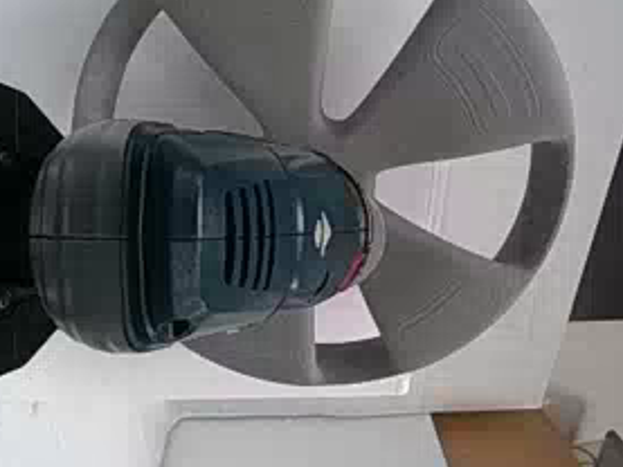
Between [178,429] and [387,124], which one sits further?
[178,429]

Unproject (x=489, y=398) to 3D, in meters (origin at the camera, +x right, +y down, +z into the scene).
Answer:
(0.457, 0.427, 1.285)

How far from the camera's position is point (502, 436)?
1.26 meters

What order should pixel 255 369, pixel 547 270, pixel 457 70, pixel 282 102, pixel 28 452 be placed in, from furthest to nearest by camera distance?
pixel 547 270
pixel 28 452
pixel 255 369
pixel 282 102
pixel 457 70

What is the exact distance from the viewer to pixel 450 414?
129.6cm

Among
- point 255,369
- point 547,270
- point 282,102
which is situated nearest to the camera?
point 282,102

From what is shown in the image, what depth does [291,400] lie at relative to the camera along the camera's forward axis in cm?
122.6

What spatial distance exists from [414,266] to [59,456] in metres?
0.55

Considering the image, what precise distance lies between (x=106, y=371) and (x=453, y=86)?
1.236ft

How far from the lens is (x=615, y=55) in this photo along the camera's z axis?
3.059 feet

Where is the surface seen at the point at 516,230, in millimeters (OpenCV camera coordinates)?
(126, -2, 307)

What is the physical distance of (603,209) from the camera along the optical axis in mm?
1128

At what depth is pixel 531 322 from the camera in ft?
3.91

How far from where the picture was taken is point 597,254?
1185 millimetres

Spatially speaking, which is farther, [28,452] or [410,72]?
[28,452]

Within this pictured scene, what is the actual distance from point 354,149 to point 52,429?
1.753 ft

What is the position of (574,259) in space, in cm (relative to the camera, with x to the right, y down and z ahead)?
(59.0, 5.8, 112.6)

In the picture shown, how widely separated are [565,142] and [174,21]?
0.695 ft

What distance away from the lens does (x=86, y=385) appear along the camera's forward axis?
440mm

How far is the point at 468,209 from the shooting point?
1.04m

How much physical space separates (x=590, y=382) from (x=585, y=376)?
0.110ft

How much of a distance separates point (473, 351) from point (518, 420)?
26.6 centimetres

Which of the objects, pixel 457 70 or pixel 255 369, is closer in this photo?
pixel 457 70
